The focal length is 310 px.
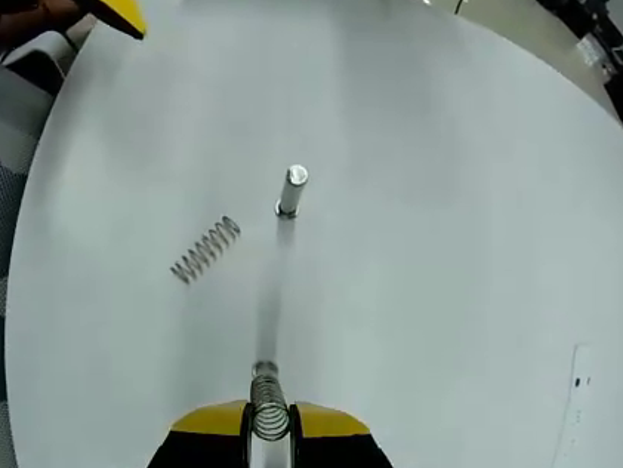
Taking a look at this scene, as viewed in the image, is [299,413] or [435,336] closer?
[299,413]

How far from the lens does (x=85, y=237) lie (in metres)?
0.188

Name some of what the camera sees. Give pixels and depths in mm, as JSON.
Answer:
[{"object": "spring", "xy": [270, 418], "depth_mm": 110}]

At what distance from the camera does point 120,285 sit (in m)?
0.186

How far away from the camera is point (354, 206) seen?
0.230 m

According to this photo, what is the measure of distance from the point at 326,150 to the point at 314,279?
10.0 centimetres

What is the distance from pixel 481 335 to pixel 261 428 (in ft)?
0.659

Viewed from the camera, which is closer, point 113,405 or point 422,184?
point 113,405

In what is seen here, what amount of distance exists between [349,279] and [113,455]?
220 millimetres

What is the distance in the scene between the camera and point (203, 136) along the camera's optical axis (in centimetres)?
22.4

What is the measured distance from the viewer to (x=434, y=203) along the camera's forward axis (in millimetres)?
244

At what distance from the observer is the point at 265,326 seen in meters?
0.197

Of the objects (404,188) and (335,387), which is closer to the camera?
(335,387)

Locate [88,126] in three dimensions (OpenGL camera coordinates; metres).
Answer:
(-0.188, 0.101, -0.211)

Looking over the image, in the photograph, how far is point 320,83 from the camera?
0.840 feet

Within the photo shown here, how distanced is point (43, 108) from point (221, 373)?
11.84 inches

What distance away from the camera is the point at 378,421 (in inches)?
7.62

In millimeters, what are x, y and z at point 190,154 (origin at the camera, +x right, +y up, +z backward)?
(-89, 62, -219)
